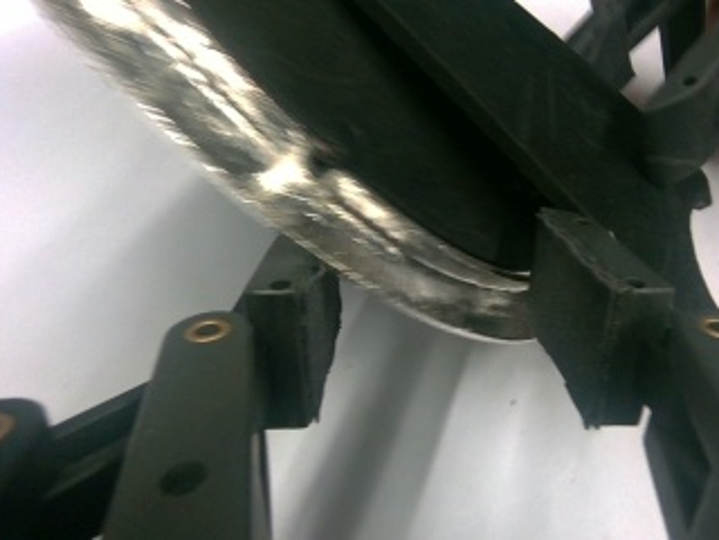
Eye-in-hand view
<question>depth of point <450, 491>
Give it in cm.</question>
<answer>about 10.9 cm</answer>
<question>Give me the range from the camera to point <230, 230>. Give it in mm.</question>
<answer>about 140 mm</answer>
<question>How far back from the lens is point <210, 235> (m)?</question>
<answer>about 0.138 m</answer>
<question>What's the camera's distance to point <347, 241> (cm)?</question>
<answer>about 8.2 cm</answer>
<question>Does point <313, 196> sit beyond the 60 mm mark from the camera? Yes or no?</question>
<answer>yes</answer>
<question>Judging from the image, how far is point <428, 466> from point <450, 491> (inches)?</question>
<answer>about 0.3 in</answer>
